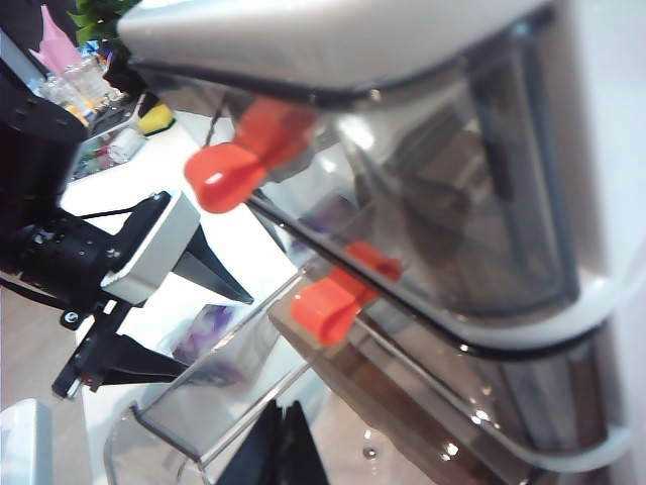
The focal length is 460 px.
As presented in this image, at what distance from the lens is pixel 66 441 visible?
410mm

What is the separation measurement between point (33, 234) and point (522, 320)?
0.32 m

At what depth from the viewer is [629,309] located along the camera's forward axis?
0.244 ft

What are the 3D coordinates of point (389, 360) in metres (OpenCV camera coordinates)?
(0.026, 0.052, 0.200)

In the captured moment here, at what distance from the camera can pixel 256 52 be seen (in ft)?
0.21

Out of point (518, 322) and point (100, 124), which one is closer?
point (518, 322)

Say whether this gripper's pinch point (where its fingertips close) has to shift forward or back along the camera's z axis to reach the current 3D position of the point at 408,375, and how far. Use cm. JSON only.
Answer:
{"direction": "forward", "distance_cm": 9.3}

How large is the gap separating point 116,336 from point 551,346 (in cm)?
29.0

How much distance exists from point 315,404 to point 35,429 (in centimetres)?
30.7

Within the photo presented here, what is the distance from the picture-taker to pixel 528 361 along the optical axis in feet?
0.25

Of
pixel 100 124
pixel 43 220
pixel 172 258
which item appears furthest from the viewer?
pixel 100 124

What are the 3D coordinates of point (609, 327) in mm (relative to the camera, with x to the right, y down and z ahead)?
(44, 14, 73)

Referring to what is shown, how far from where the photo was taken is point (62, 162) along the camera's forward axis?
29.2 cm

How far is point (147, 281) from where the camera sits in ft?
0.85

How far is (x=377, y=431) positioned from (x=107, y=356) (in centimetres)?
17.6

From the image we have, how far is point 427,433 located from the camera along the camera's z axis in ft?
0.58

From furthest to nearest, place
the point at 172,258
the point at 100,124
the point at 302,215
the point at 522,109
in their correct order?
1. the point at 100,124
2. the point at 172,258
3. the point at 302,215
4. the point at 522,109

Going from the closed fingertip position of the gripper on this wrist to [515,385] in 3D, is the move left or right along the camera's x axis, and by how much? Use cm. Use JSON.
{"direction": "right", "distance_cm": 4.3}

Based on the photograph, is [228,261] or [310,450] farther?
[228,261]

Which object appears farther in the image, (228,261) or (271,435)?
(228,261)

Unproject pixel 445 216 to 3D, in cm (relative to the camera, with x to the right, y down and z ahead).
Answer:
(1.6, -0.3, 6.4)

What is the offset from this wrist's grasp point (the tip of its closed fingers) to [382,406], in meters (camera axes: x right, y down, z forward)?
(0.031, 0.031, 0.095)

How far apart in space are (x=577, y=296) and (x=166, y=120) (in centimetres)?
95.0

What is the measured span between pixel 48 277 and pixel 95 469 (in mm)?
163

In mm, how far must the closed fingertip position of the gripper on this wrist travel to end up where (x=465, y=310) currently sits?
45

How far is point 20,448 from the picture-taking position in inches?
16.70

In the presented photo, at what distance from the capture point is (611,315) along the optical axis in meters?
0.07
